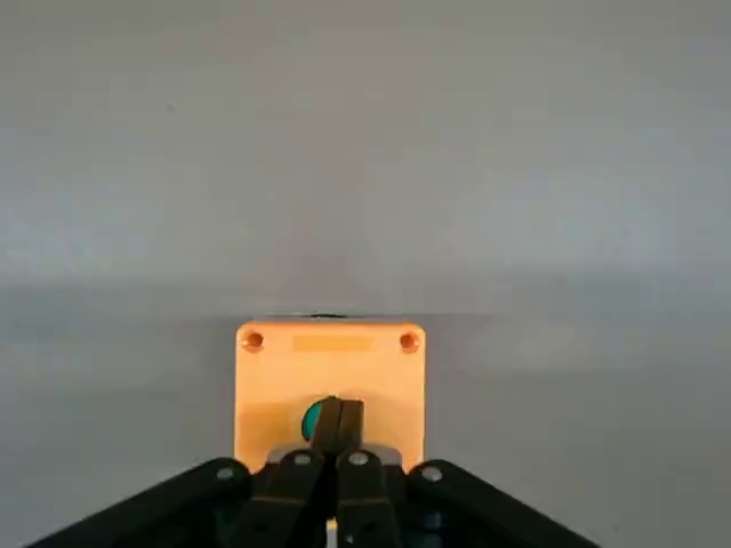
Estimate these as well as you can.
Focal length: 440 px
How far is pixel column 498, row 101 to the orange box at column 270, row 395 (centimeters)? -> About 19.3 centimetres.
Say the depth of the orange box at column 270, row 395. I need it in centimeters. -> Estimated at 17.3 centimetres.
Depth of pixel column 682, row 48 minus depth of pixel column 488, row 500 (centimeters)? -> 15.5 centimetres.
